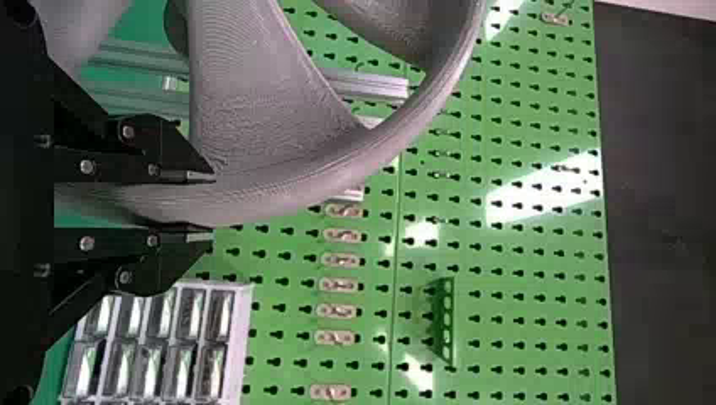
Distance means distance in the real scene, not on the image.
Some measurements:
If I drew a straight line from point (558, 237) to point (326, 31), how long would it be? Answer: ~0.705 m
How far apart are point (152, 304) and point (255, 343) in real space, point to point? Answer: ~0.221 m
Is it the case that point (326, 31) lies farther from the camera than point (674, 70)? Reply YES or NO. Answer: NO
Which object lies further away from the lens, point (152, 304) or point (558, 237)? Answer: Point (558, 237)
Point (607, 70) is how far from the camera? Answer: ~0.997 m
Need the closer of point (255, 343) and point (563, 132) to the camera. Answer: Point (255, 343)
